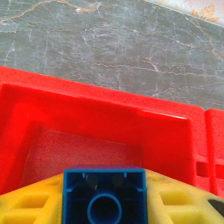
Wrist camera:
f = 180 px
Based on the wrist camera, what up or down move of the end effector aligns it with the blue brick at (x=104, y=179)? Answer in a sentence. In the tool frame, the up-or-down offset from the tool line to the blue brick at (x=104, y=179) is 0.009 m up.
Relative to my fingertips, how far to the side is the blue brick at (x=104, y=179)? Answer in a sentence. The lateral offset of the blue brick at (x=104, y=179) from the gripper fingertips is 0.001 m left.
